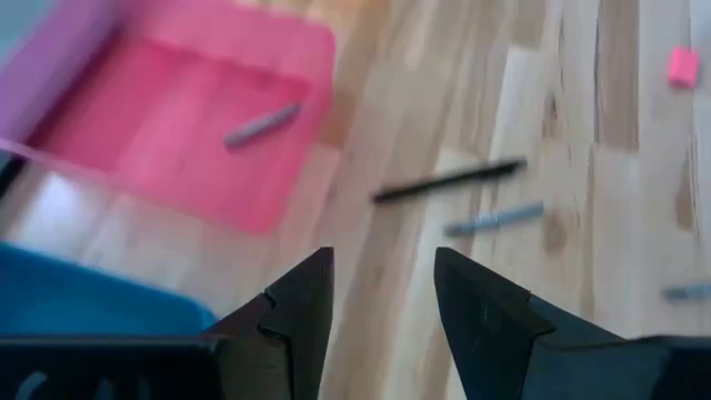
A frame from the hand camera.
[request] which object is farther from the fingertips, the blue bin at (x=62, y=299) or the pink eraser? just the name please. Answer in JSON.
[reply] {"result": "pink eraser"}
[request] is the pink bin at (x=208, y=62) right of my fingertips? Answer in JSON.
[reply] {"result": false}
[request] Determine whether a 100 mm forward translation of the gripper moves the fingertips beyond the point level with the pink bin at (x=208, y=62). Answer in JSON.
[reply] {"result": false}
